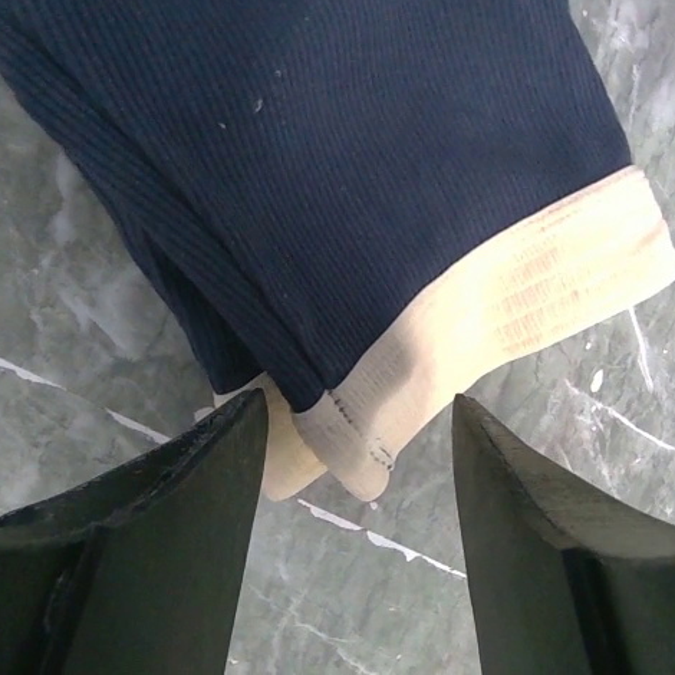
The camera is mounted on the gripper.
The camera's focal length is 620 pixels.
The sideways correction needed to align the end effector with the navy cloth at (x=310, y=132) is 11 mm to the left.
Along the camera's viewing axis, the navy cloth at (x=310, y=132) is 144 mm out.
